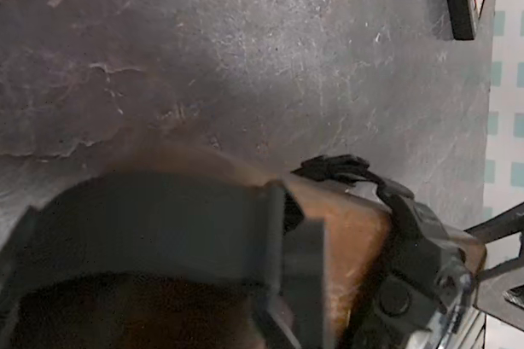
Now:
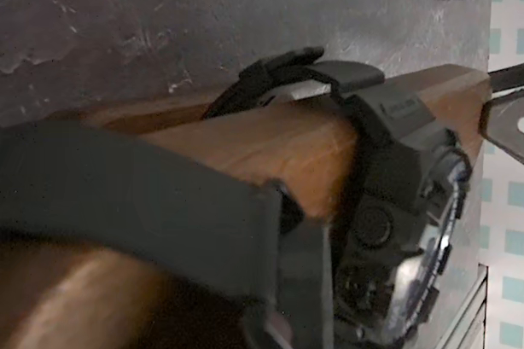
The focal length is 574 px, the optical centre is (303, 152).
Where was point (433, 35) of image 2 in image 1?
[437, 76]
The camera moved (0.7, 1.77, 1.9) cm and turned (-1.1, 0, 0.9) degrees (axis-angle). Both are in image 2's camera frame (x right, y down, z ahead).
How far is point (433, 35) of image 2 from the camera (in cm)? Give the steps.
In image 1: (437, 76)
Lens distortion: small, but non-square pixels can throw off triangulation
Depth by eye ≈ 47.7 cm
